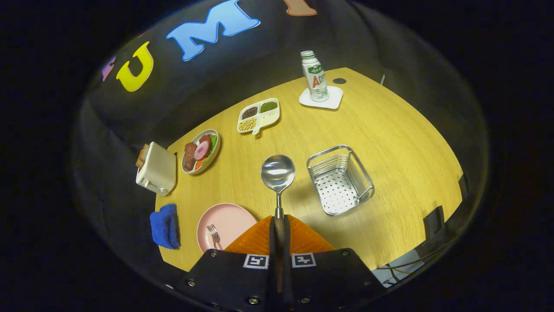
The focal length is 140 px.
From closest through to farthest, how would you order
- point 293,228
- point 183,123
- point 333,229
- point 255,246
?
point 255,246 < point 293,228 < point 333,229 < point 183,123

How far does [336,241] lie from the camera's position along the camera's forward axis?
0.630 ft

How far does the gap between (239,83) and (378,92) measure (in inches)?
20.91

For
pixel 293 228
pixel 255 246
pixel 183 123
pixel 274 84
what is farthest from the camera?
pixel 183 123

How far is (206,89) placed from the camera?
0.463 m

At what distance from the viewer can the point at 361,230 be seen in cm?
18.6

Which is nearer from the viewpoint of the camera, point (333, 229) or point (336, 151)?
point (333, 229)

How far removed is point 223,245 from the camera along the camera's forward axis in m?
0.245

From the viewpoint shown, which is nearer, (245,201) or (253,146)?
(245,201)

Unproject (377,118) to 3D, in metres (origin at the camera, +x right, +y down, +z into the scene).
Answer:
(0.251, -0.128, 0.289)

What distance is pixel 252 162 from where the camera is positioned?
13.86 inches

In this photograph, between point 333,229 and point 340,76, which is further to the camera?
point 340,76

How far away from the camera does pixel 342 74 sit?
0.458 metres

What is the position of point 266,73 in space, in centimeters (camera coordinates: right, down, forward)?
(-5.7, -41.3, 47.5)

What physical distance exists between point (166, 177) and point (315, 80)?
598mm

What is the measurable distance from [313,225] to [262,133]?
1.017 feet

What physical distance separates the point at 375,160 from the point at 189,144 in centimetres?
59.7

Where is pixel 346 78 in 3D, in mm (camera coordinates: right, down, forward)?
(262, -383, 433)

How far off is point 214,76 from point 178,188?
51.2 centimetres

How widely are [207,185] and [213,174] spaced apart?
0.128 feet

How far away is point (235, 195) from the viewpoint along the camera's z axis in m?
0.313

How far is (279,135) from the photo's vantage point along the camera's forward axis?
1.226 ft

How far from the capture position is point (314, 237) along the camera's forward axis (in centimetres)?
9.6
